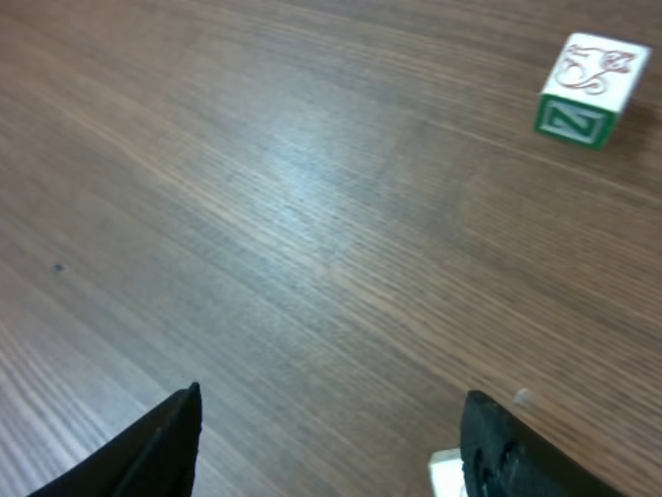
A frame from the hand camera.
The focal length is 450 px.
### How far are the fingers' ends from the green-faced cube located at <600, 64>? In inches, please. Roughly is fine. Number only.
7

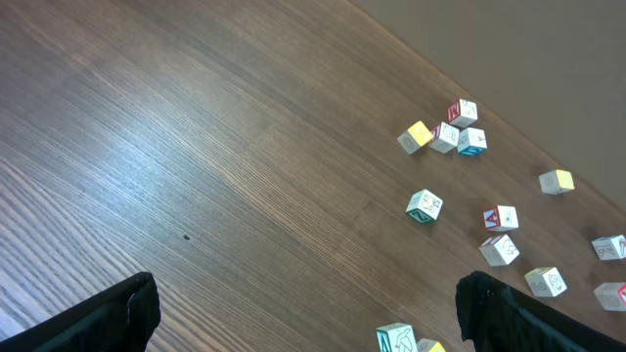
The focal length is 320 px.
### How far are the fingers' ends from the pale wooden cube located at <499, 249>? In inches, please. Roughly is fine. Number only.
16

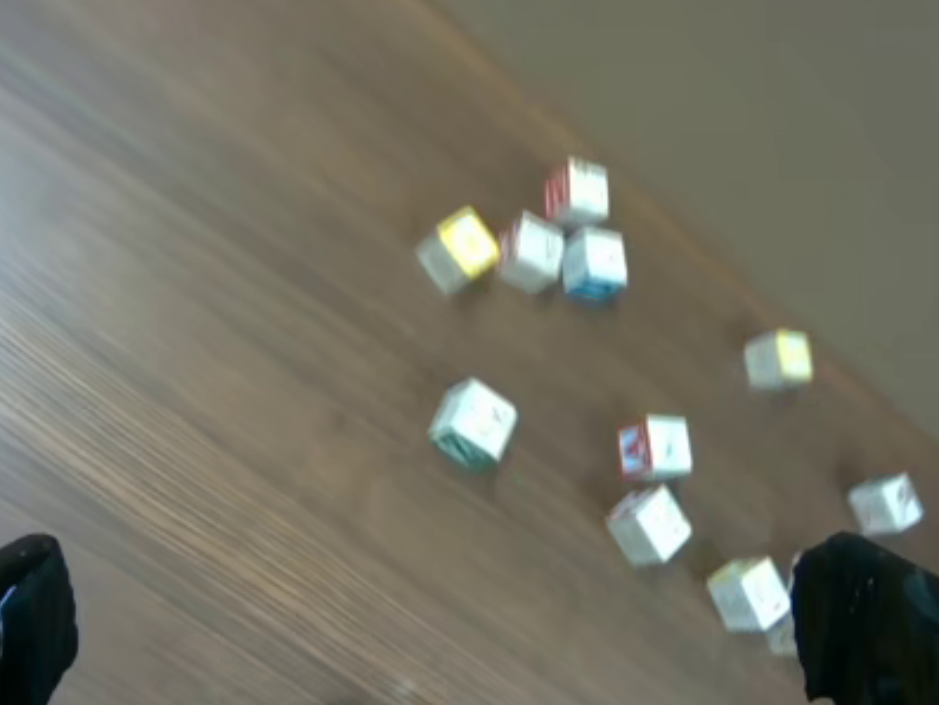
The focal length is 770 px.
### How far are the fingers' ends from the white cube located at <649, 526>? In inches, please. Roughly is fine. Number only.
14

